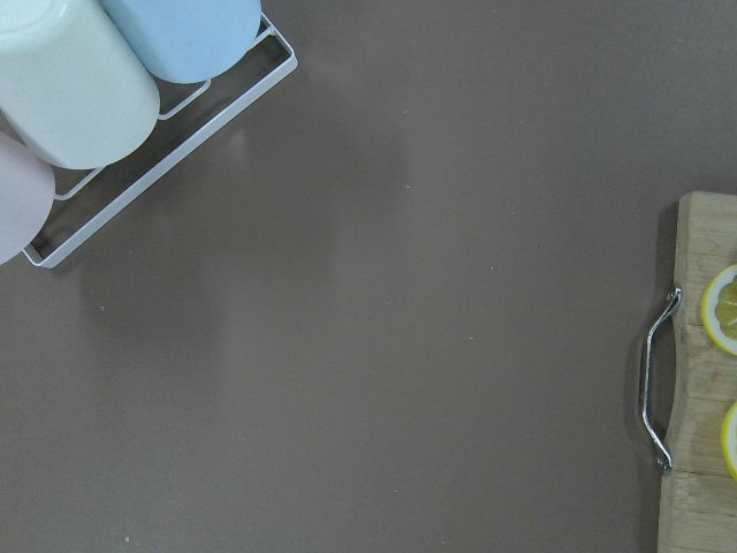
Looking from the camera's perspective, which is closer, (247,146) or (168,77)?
(168,77)

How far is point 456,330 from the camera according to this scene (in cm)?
34.0

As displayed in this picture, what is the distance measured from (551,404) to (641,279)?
99mm

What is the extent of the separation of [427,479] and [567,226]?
0.183 m

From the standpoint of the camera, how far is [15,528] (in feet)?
1.110

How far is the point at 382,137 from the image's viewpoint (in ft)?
1.164

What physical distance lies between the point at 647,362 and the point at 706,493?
80 mm

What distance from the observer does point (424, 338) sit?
341 millimetres

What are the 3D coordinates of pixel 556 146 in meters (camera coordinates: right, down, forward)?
(0.123, -0.087, 0.350)

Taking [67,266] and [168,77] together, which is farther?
[67,266]

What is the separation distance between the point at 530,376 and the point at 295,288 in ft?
0.522

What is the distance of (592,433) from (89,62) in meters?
0.338

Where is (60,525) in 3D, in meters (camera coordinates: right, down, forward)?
(-0.195, 0.156, 0.338)

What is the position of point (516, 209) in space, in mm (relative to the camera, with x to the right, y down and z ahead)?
(95, -46, 347)

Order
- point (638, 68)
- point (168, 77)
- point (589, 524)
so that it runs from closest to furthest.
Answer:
point (168, 77), point (589, 524), point (638, 68)

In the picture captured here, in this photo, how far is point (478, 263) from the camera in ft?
1.129

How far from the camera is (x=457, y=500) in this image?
0.330m

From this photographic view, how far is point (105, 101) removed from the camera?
0.253 meters

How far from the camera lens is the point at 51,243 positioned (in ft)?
1.159

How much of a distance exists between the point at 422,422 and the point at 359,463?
0.153 feet

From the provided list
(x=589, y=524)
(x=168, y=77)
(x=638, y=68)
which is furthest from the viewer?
(x=638, y=68)

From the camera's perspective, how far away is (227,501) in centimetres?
33.5

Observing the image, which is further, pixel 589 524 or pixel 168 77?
pixel 589 524
